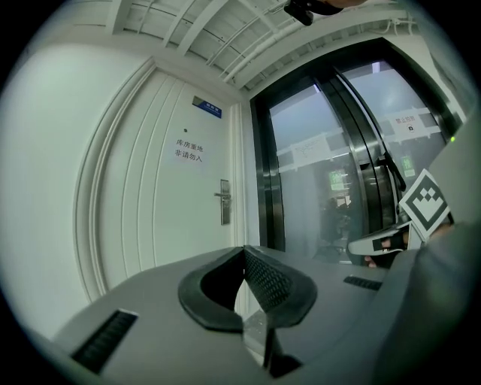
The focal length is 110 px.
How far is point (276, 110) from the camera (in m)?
1.152
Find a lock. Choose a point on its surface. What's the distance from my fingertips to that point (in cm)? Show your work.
Where the fingertips would meet: pixel (248, 243), depth ~ 11.0 cm
Lock: pixel (224, 201), depth ~ 81.8 cm
Ahead = object depth - fingertip depth = 81.8 - 11.0 = 70.8 cm
Right of the fingertips ~ -12.8 cm
Down from the fingertips ~ 2.4 cm
Total distance = sqrt(ahead**2 + right**2 + down**2) = sqrt(70.8**2 + (-12.8)**2 + 2.4**2) = 72.0 cm
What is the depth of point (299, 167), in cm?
91.9
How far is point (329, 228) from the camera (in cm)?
68.6
